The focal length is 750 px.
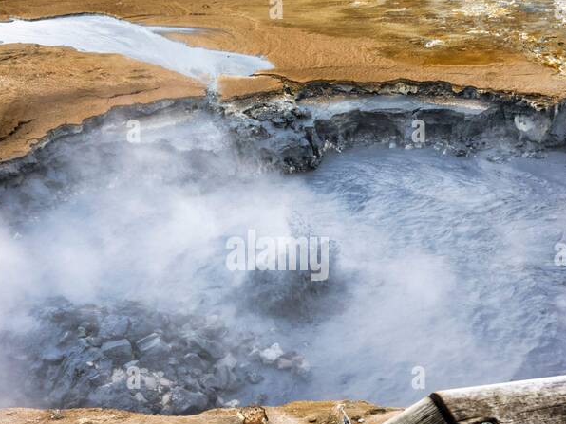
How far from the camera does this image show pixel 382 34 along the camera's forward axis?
10642 mm

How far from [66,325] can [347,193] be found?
3.63 metres

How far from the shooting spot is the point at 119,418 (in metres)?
4.69

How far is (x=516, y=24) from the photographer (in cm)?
1075

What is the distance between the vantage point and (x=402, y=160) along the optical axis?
8.99 metres

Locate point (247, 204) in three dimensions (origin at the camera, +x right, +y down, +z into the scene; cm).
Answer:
(-39, -7, 827)

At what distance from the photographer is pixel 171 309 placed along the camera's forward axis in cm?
685

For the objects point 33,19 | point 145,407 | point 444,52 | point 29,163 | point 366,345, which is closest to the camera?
point 145,407

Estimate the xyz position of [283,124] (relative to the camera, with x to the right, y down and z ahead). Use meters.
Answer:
(0.00, -0.99, 8.85)

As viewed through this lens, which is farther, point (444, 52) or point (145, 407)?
point (444, 52)

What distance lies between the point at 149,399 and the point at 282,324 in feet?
5.69

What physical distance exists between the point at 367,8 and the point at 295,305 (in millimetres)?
6248

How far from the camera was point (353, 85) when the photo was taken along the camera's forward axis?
936 cm

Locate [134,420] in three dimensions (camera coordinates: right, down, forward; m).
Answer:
(-0.95, 1.33, 4.64)

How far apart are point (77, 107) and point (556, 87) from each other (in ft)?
18.2

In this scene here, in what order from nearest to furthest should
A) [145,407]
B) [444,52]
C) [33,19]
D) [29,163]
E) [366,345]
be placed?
1. [145,407]
2. [366,345]
3. [29,163]
4. [444,52]
5. [33,19]

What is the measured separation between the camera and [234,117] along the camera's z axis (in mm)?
8841

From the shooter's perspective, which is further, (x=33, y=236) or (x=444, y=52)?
(x=444, y=52)

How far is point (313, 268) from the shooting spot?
738 centimetres

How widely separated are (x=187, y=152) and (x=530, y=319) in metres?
4.11

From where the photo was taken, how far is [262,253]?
750 centimetres

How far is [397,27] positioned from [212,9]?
317 cm

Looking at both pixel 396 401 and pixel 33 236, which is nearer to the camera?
pixel 396 401
